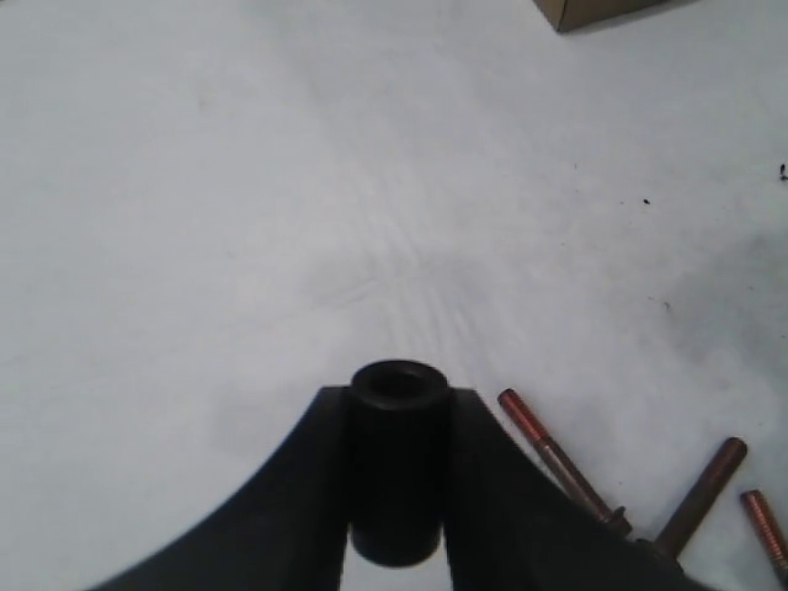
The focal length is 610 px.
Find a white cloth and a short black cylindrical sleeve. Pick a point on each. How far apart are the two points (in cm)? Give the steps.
White cloth: at (246, 184), depth: about 34.4 cm
Short black cylindrical sleeve: at (397, 486), depth: about 10.7 cm
Gap across the image: about 12.0 cm
Depth gap = 34.4 - 10.7 = 23.7 cm
Total distance = sqrt(gap across the image^2 + depth gap^2) = sqrt(12.0^2 + 23.7^2) = 26.6 cm
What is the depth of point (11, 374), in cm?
29.3
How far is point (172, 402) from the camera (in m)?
0.286
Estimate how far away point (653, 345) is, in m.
0.294
